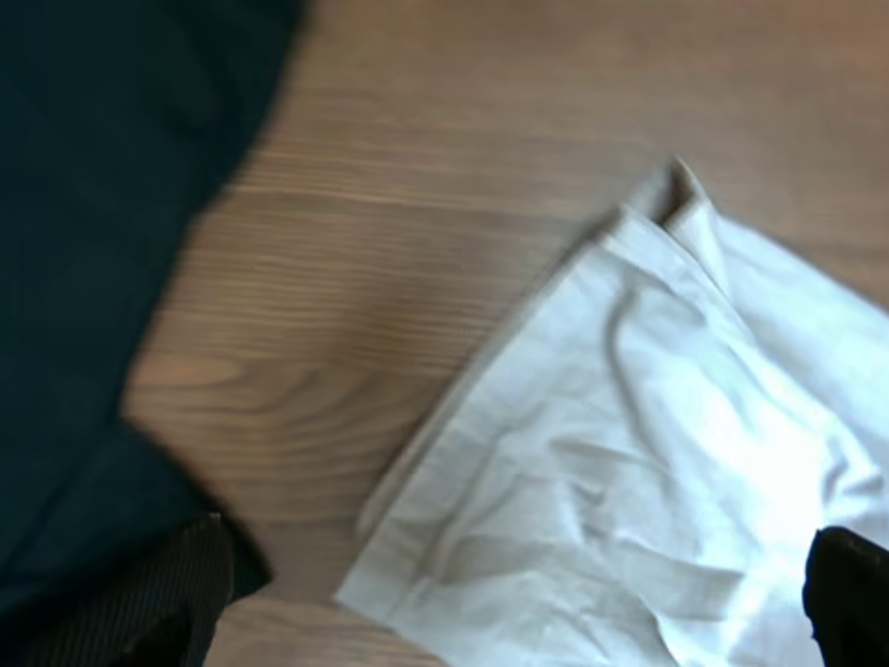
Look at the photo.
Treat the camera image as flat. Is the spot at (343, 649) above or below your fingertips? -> below
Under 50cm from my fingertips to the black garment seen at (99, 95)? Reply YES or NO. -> YES
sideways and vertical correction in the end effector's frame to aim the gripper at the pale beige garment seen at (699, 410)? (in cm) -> 9.4cm to the right / 10.5cm down
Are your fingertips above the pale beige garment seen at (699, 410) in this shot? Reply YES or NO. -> NO
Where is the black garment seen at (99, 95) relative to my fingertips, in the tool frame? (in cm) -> 20.9cm to the left / 4.9cm up / 24.4cm forward
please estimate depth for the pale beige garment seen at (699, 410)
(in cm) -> 32.0cm
